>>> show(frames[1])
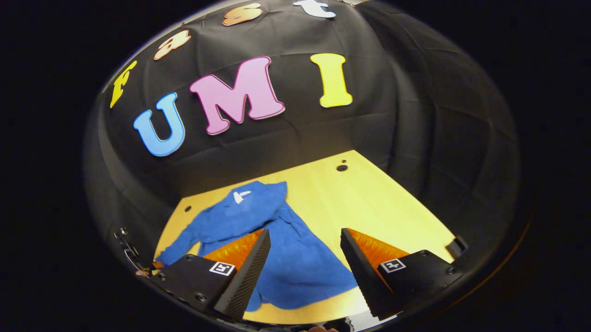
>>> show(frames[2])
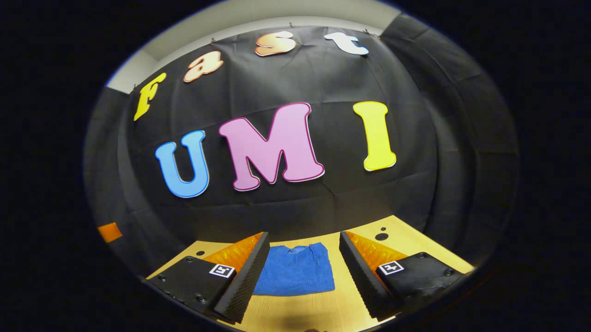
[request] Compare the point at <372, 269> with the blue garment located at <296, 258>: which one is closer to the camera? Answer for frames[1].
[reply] The point at <372, 269>
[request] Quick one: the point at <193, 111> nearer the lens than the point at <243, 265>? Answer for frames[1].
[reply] Nope
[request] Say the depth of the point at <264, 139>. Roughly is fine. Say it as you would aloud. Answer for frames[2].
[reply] Twenty inches
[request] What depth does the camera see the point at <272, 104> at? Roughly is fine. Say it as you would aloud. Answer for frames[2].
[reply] Nineteen inches
